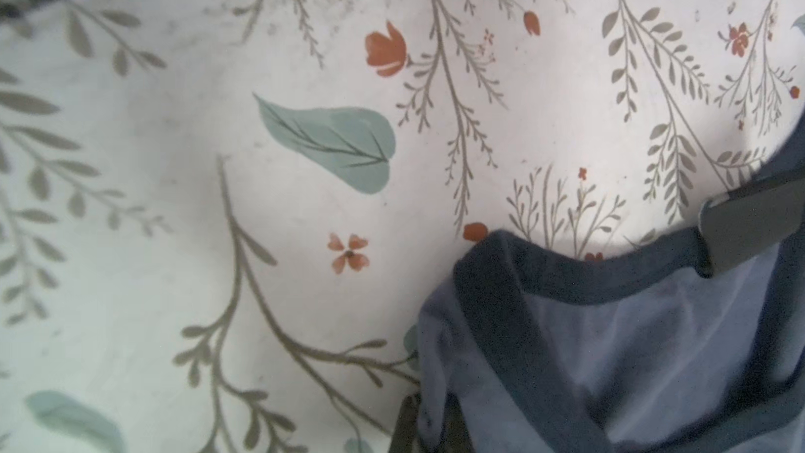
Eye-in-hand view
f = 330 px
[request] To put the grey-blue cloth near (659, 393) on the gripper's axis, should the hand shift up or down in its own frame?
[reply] Down
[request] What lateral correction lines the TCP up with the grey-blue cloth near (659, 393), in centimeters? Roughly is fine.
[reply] Right by 9 cm
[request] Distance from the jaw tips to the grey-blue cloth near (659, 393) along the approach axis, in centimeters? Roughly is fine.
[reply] ~3 cm
